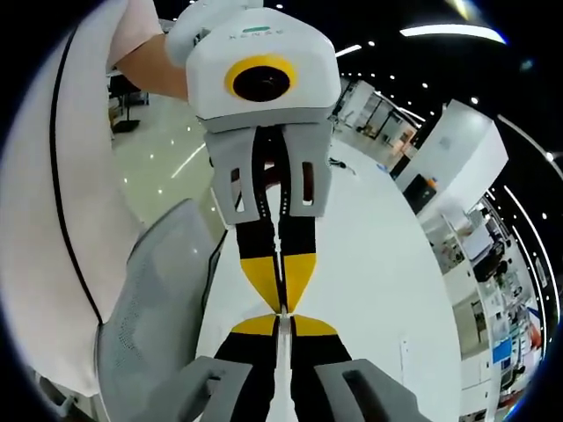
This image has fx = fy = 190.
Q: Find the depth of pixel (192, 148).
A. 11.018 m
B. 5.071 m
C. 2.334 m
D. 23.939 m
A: C
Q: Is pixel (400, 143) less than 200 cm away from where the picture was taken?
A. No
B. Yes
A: A
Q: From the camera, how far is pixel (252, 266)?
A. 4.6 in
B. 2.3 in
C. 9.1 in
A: A
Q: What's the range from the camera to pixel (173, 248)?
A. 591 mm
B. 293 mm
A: B
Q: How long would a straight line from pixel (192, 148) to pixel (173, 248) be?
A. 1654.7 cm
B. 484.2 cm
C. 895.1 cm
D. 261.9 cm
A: D
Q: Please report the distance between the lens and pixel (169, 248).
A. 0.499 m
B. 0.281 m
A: B
